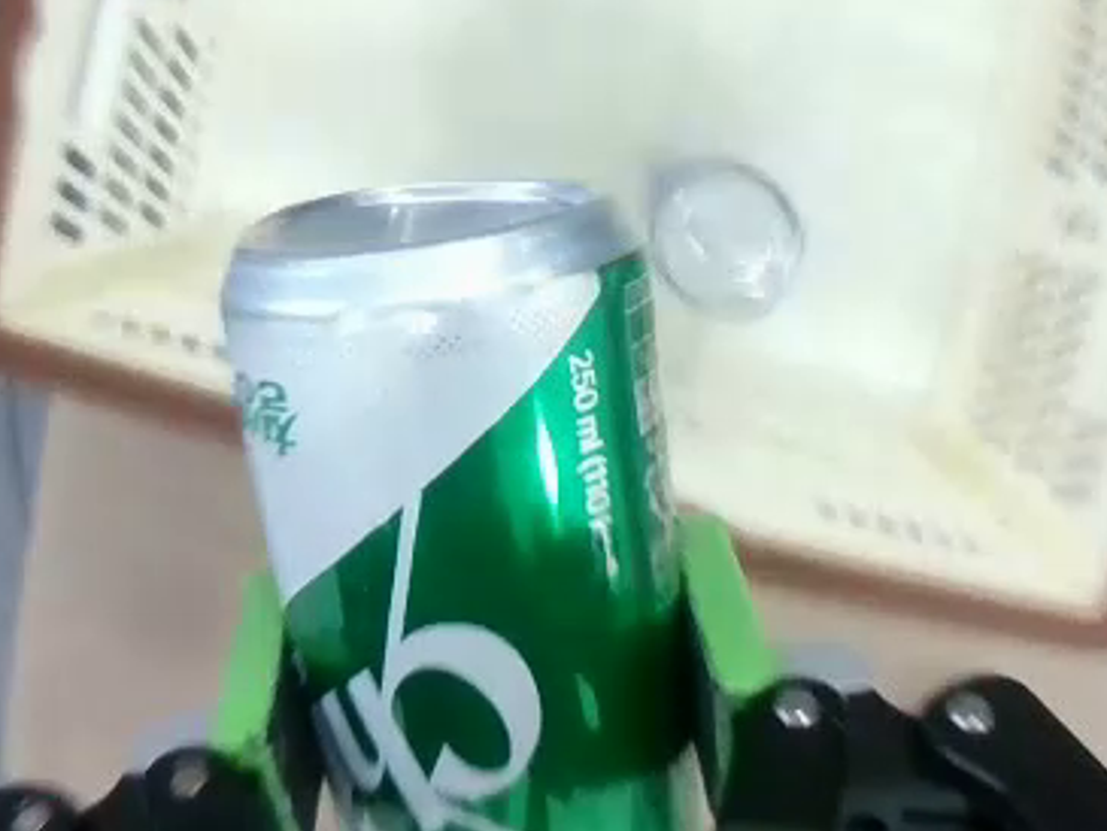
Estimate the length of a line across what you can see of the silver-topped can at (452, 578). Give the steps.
Physical size ≈ 4.6 cm
Edge pixels: (286, 597), (675, 553)
Size in pixels = √((675 − 286)² + (597 − 553)²) = 391 px
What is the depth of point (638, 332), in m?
0.122
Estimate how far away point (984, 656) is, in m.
0.510
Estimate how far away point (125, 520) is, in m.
0.502
